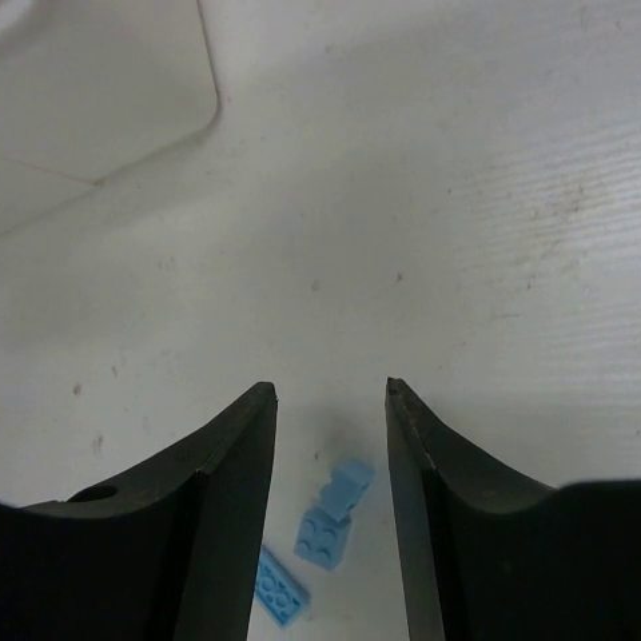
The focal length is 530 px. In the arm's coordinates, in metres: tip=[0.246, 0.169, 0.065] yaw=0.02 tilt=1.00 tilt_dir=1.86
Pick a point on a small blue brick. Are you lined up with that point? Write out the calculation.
Small blue brick: pixel (279, 593)
Where the gripper would land if it went straight down: (380, 385)
Error right in the picture ≈ -0.042 m
Error up in the picture ≈ -0.079 m
Picture right, in the arm's axes = (cos(yaw), sin(yaw)) = (cos(0.02), sin(0.02)) = (1.000, 0.020)
Picture up, in the arm's axes = (-sin(yaw), cos(yaw)) = (-0.020, 1.000)
Move = error right · picture right + error up · picture up = -0.042 · (1.000, 0.020) + (-0.079) · (-0.020, 1.000) = (-0.040, -0.080) m
Target = tip + move = (0.246, 0.169) + (-0.040, -0.080) = (0.206, 0.089) m
Length of the move = √((-0.040)² + (-0.080)²) = 0.089 m
Lined up (within 0.02 m)? 0.089 ≥ 0.02, so no
